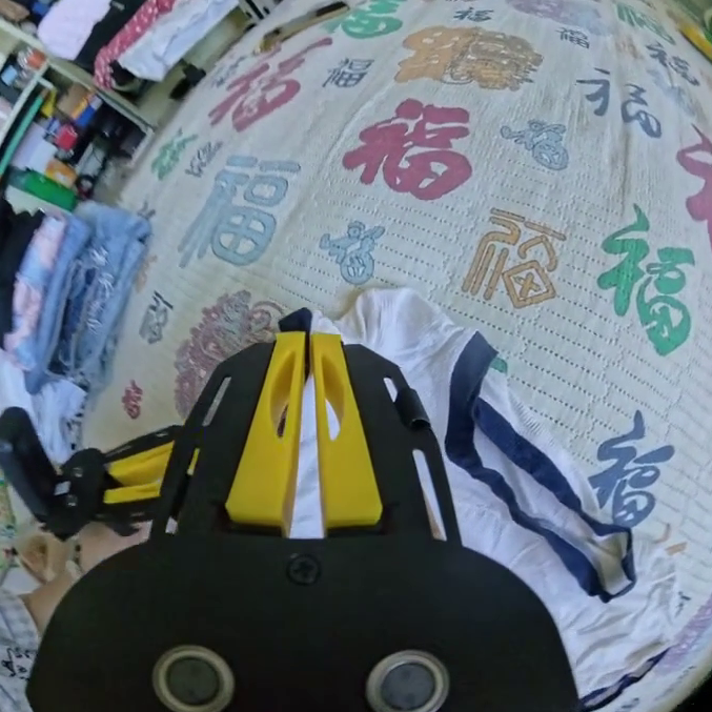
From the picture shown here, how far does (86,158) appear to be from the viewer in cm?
113.6

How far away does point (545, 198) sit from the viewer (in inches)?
7.33

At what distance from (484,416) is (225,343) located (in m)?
0.23

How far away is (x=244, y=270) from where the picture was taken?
26.3 centimetres

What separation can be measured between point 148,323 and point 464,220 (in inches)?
14.11

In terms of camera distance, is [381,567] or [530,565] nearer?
[381,567]

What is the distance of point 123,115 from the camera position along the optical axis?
0.97m

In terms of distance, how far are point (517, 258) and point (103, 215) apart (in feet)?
1.60

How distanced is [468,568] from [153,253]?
43.7 cm

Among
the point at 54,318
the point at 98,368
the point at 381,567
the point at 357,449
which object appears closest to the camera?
the point at 381,567

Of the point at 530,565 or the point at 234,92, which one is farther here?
the point at 234,92

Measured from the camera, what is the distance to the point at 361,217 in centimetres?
23.1

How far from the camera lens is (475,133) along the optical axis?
0.683ft

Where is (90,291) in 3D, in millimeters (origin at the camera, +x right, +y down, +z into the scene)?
(-338, -81, 273)

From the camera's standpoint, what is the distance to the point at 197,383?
0.872 feet

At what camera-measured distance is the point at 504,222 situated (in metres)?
0.20

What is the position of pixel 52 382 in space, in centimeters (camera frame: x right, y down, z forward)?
(-46.0, 4.8, 29.3)

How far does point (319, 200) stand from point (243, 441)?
24.1cm

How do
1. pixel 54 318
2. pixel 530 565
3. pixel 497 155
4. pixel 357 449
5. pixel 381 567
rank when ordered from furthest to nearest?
pixel 54 318 > pixel 497 155 > pixel 530 565 > pixel 357 449 > pixel 381 567

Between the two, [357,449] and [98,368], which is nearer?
[357,449]

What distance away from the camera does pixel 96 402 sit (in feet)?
1.09

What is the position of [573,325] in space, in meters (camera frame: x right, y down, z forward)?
(0.150, -0.019, 0.173)

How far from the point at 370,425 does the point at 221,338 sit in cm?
22.8
